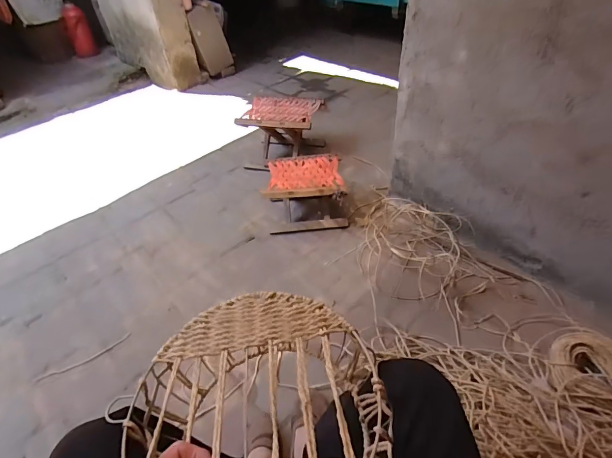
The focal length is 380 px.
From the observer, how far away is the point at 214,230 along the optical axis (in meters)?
1.43

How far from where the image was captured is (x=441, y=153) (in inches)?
46.83

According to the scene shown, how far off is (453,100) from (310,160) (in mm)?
538

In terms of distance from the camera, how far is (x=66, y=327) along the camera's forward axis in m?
1.11

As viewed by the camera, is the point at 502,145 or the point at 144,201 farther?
the point at 144,201

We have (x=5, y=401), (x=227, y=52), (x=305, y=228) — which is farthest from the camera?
(x=227, y=52)

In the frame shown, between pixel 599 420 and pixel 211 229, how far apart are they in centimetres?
123.5

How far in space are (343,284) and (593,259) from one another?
685 millimetres

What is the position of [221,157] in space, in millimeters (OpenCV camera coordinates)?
(-416, -351, 1879)

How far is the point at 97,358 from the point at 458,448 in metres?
0.97

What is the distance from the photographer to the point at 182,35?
2.35 meters

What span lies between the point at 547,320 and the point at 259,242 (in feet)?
2.99

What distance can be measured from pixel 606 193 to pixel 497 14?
0.50m

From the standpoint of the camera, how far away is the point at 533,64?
864 millimetres

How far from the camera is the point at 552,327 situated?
1020 mm

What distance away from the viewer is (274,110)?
64.44 inches

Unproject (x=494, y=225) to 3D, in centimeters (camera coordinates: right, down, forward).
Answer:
(58.2, -1.1, 117.7)

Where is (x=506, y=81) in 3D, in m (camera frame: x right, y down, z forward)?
(0.489, -0.360, 0.928)

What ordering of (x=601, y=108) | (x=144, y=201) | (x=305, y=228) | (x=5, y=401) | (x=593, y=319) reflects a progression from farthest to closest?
(x=144, y=201) > (x=305, y=228) > (x=593, y=319) > (x=5, y=401) > (x=601, y=108)

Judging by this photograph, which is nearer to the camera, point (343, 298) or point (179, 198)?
point (343, 298)

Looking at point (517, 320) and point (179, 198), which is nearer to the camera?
point (517, 320)

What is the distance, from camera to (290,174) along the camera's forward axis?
133.0 cm

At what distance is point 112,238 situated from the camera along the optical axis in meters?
1.41
